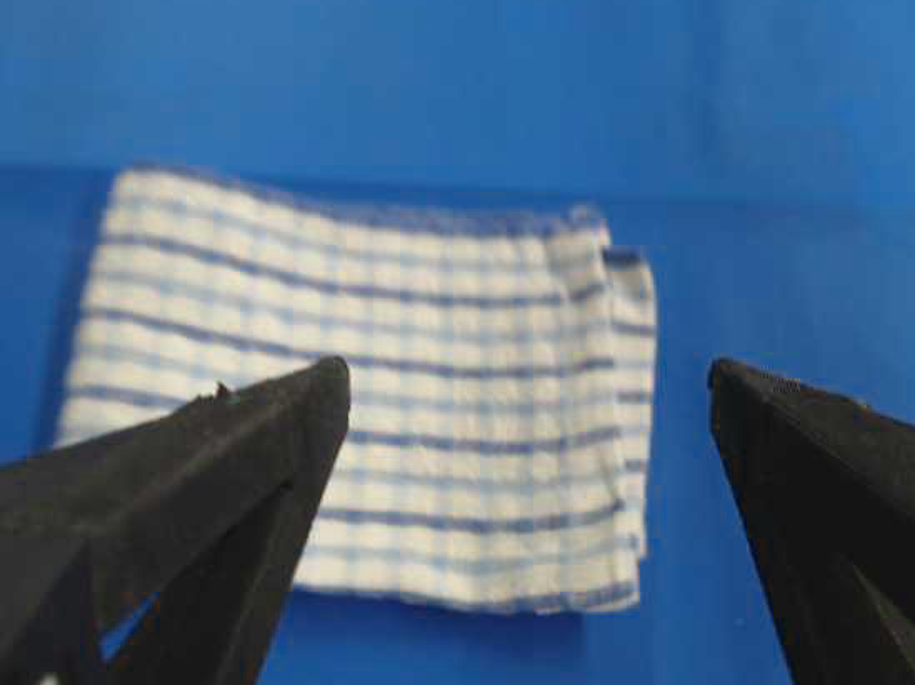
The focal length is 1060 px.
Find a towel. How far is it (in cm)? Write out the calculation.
Pixel: (494, 330)
Opposite edges: (69, 366), (650, 418)
Size in pixels = √((650 − 69)² + (418 − 366)²) = 583 px
True size ≈ 18.7 cm
Distance = focal length × true size / size in pixels = 1060 × 18.7 / 583 = 34.0 cm
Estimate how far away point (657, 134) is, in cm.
43.0
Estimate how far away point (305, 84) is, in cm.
42.2
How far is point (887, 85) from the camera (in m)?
0.458
